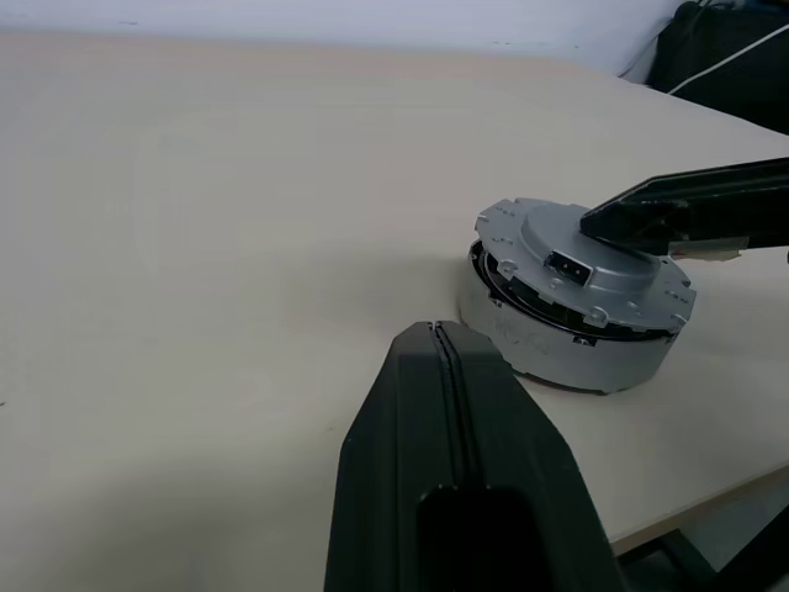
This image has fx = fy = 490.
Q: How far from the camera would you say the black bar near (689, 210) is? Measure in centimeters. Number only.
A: 16.4
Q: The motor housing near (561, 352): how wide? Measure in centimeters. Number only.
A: 7.9
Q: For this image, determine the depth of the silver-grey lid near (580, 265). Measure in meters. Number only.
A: 0.176
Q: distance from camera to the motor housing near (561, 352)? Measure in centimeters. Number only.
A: 17.9
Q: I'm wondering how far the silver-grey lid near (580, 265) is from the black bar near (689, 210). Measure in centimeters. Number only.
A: 4.0
